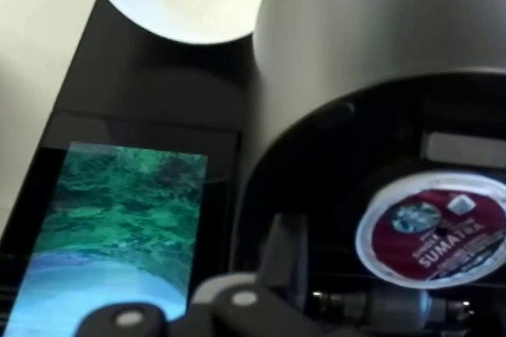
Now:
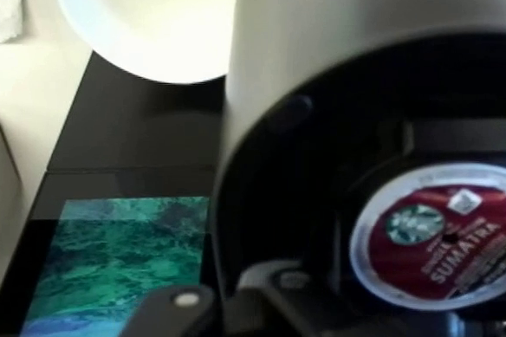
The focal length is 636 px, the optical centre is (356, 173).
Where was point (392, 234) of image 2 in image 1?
[395, 223]
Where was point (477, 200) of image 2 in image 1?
[472, 204]
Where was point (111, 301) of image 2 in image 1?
[114, 242]
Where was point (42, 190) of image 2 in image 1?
[49, 128]
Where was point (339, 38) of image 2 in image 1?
[382, 57]
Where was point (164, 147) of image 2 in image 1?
[166, 102]
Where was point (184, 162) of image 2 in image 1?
[185, 120]
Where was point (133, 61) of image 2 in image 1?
[144, 14]
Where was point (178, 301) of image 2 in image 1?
on the gripper
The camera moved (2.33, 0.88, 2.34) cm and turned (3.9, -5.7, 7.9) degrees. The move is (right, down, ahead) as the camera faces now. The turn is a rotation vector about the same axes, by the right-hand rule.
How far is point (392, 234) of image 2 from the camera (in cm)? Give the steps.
In image 1: (395, 223)
Lens distortion: small
Corrected for the turn = (395, 223) rotated by (-3.9, 5.7, -7.9) degrees = (469, 257)
Disparity in x = 469 - 392 = 77 px
Pixels from centre = 469 - 356 = 113 px
Depth = (focal length * move right - pixels from centre * move ahead) / disparity = (636 * 2.33 - 113 * 2.34) / 77 = (1481.88 - 264.42) / 77 = 1217.46 / 77 = 15.8 cm
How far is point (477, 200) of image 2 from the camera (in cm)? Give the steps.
In image 1: (472, 204)
Lens distortion: small
Corrected for the turn = (472, 204) rotated by (-3.9, 5.7, -7.9) degrees = (546, 228)
Disparity in x = 546 - 477 = 69 px
Pixels from centre = 546 - 356 = 190 px
Depth = (focal length * move right - pixels from centre * move ahead) / disparity = (636 * 2.33 - 190 * 2.34) / 69 = (1481.88 - 444.6) / 69 = 1037.28 / 69 = 15.0 cm
